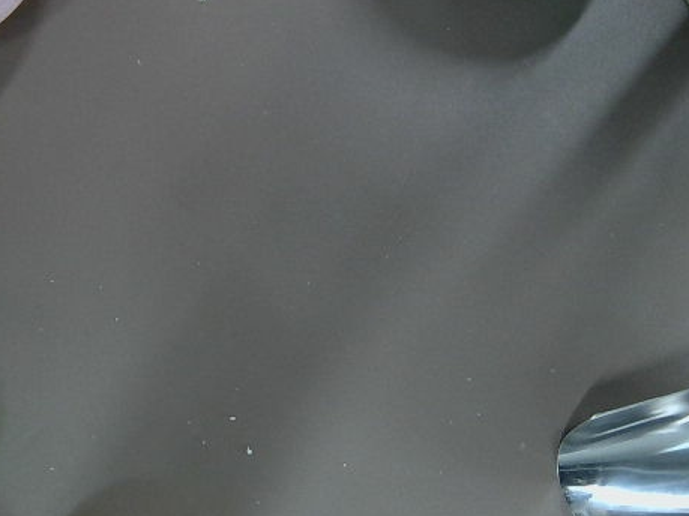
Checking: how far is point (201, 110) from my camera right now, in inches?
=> It's roughly 14.8in from the lens.
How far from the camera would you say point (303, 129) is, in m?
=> Estimated at 0.378m.
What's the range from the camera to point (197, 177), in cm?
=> That's 37.5cm.
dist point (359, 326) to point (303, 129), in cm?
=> About 11.0cm.
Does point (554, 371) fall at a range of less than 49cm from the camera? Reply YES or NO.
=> YES
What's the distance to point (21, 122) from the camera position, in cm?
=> About 37.4cm from the camera.
